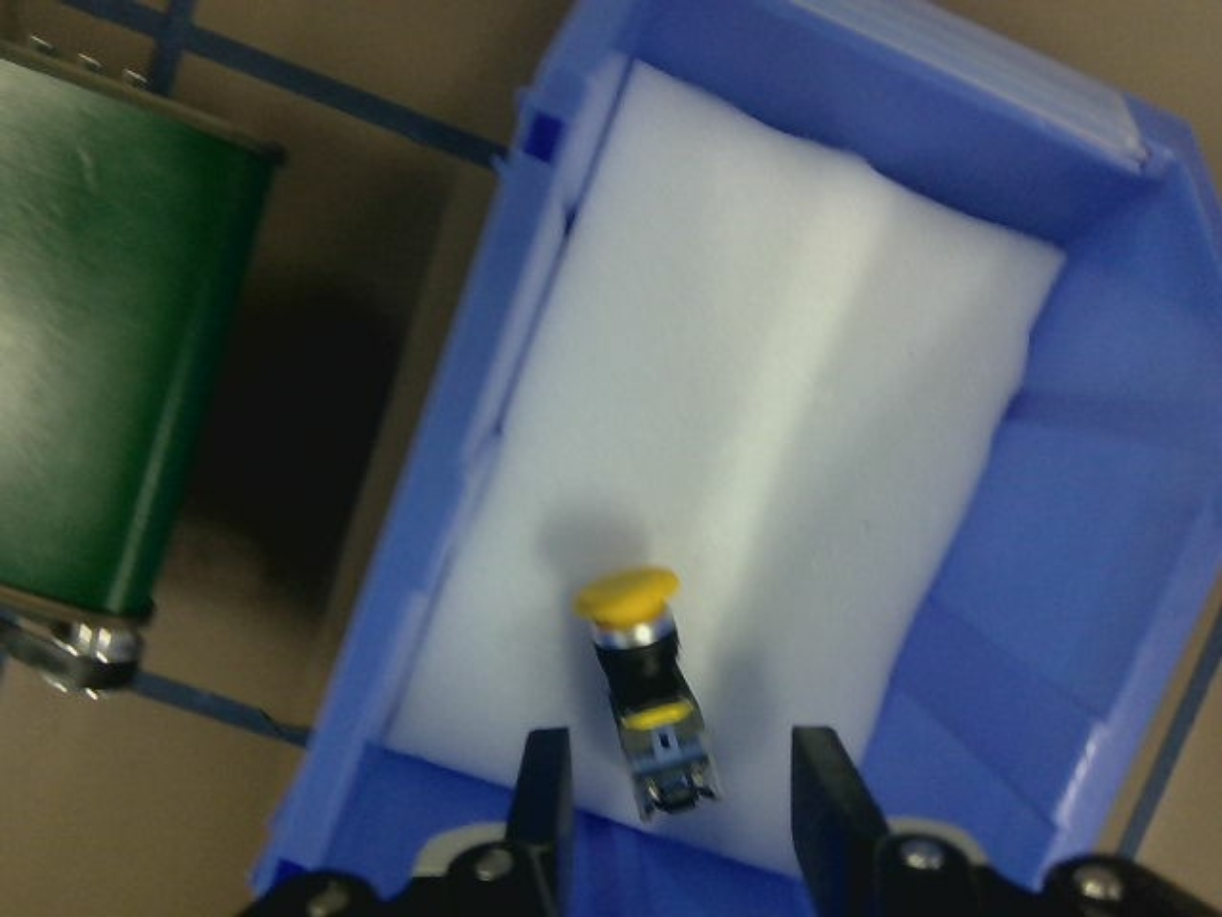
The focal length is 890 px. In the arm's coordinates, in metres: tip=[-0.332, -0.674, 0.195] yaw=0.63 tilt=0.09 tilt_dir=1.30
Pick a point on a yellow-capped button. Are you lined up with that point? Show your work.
Yellow-capped button: at (625, 600)
Where the gripper would land: (621, 605)
Error right in the picture: about 0.001 m
Error up in the picture: about 0.002 m
Picture right, in the arm's axes = (cos(yaw), sin(yaw)) = (cos(0.63), sin(0.63)) = (0.808, 0.589)
Picture up, in the arm's axes = (-sin(yaw), cos(yaw)) = (-0.589, 0.808)
Move = error right * picture right + error up * picture up = 0.001 * (0.808, 0.589) + 0.002 * (-0.589, 0.808) = (0.000, 0.002) m
New position = tip + move = (-0.332, -0.674) + (0.000, 0.002) = (-0.332, -0.672) m
Length of the move = sqrt(0.000^2 + 0.002^2) = 0.002 m
Lined up (within 0.02 m)? 0.002 < 0.02, so yes
